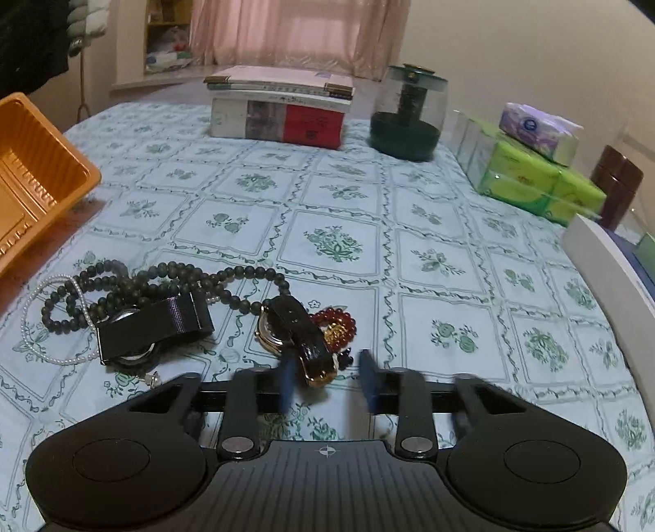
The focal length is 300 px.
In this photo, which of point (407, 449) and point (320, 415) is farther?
point (320, 415)

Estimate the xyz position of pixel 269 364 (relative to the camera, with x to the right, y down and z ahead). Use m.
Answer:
(-0.034, 0.049, 0.174)

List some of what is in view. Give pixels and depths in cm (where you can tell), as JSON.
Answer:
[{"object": "pearl strand", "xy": [33, 323]}, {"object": "white box", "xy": [610, 262]}, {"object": "black-banded watch", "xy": [152, 323], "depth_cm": 15.1}, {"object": "dark glass jar", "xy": [407, 119]}, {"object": "black strap", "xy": [301, 334], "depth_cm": 15.6}, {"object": "dark bead necklace", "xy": [164, 276]}]

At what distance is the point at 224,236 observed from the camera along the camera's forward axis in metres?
0.254

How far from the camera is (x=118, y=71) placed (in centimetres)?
105.9

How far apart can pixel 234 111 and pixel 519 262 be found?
45.7cm

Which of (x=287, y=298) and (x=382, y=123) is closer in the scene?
(x=287, y=298)

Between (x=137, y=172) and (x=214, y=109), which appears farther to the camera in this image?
(x=214, y=109)

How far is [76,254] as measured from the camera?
0.206 meters

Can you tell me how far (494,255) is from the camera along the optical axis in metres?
0.287

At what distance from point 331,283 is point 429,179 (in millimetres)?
260

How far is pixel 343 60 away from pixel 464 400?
2.107 m

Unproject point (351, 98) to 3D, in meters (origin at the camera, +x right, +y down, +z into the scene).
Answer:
(0.036, -0.278, 0.400)

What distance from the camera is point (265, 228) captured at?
0.877 ft

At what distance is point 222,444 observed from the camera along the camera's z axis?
0.056 metres

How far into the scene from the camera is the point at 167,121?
0.490m

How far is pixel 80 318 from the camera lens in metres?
0.162

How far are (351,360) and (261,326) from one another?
6.0 centimetres
